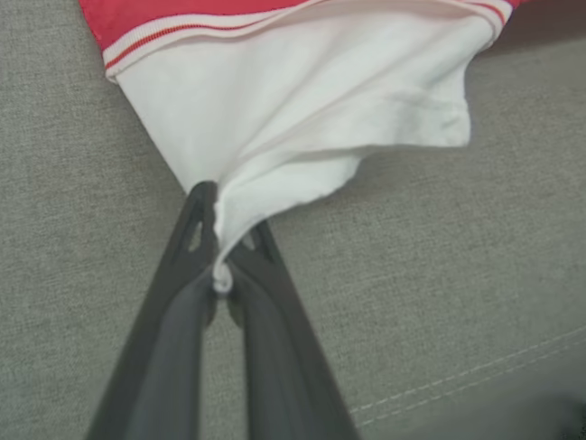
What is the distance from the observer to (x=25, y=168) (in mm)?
149

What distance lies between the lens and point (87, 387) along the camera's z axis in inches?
5.61

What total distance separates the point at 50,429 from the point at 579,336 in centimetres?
20.8

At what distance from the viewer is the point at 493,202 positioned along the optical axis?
0.21 m

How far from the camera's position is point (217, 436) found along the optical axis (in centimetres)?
15.5

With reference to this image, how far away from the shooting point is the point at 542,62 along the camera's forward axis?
0.804 ft

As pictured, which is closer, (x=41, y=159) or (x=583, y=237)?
(x=41, y=159)

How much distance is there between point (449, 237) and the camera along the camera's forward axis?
199mm

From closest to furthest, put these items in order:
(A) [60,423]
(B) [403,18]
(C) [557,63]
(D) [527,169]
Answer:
(A) [60,423] → (B) [403,18] → (D) [527,169] → (C) [557,63]

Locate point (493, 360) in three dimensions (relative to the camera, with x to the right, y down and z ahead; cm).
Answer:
(7.6, 5.4, 19.5)

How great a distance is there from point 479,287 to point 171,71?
150 millimetres

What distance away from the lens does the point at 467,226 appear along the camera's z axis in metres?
0.20

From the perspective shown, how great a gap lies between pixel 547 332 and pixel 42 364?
0.641ft

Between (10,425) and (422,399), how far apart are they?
143 mm

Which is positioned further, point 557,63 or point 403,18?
point 557,63

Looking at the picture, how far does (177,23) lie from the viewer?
0.16 meters

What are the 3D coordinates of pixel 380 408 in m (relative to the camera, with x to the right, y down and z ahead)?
(0.030, 0.067, 0.175)
